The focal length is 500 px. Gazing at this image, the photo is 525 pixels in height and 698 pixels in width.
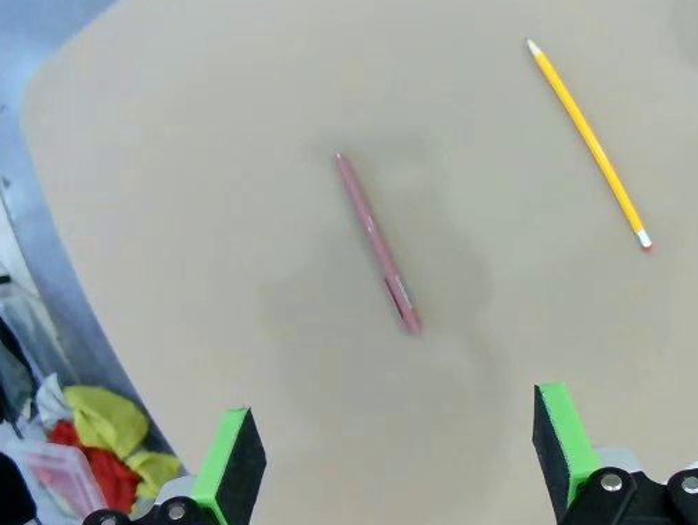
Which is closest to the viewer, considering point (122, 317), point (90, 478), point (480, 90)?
point (480, 90)

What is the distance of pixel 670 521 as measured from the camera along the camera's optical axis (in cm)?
7.8

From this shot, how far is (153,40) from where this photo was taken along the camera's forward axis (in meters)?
0.37

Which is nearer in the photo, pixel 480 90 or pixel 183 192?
pixel 480 90

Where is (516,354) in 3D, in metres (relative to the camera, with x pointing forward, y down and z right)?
(0.366, 0.071, 0.128)

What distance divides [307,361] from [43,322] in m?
1.47

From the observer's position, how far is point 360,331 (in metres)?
0.38

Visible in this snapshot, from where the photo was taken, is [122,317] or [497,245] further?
[122,317]

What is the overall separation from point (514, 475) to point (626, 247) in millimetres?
207

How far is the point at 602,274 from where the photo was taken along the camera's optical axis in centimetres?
35.0

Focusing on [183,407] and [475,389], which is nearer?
[475,389]

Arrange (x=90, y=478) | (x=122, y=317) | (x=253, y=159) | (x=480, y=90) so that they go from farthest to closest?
(x=90, y=478)
(x=122, y=317)
(x=253, y=159)
(x=480, y=90)

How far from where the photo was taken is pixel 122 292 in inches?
15.74

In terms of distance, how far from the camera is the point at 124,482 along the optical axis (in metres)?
1.26

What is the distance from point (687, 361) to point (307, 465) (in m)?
0.33

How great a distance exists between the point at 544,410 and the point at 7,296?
183.7cm

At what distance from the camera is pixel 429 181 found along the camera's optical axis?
35.9cm

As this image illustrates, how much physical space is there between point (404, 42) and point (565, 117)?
0.433 ft

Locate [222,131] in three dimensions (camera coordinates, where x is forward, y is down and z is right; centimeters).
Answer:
(37.3, -10.1, -9.8)

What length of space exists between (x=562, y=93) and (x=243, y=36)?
0.809 feet

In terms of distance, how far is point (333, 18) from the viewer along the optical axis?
0.35 meters

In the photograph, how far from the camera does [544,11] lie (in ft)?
1.08

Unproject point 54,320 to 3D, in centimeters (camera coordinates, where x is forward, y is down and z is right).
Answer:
(147.9, 18.6, -98.5)
